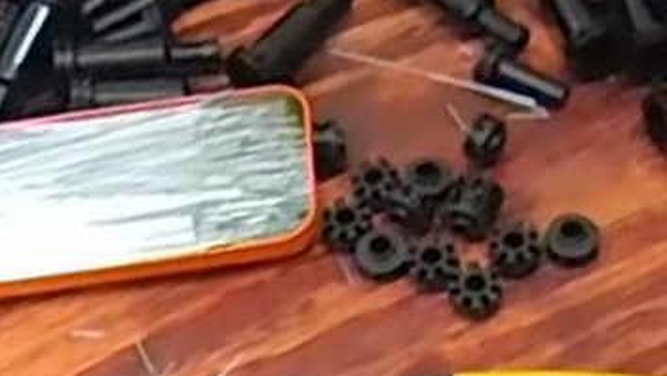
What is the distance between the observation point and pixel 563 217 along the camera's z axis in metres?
0.493

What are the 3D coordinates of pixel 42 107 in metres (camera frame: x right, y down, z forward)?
(-0.117, -0.032, 0.556)

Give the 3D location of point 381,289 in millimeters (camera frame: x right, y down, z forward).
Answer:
(17, 37, 495)

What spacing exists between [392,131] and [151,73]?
10.6 cm

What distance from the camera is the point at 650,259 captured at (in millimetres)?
488

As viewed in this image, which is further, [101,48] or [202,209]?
[101,48]

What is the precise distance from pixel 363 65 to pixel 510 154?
7.7 cm

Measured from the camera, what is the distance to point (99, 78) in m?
0.566

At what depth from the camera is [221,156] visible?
525mm

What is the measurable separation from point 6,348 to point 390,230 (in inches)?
5.82

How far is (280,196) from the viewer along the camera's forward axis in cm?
50.8

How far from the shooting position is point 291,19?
1.846 feet

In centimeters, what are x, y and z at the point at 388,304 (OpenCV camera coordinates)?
(2.0, 4.2, 49.0)

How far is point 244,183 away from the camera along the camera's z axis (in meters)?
0.514

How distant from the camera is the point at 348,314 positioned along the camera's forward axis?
19.27 inches

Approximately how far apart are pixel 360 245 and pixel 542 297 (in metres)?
0.071

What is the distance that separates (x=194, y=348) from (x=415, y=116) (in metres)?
0.129

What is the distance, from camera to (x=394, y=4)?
58.6cm

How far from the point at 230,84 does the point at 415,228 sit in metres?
0.107

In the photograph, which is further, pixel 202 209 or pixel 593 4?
pixel 593 4
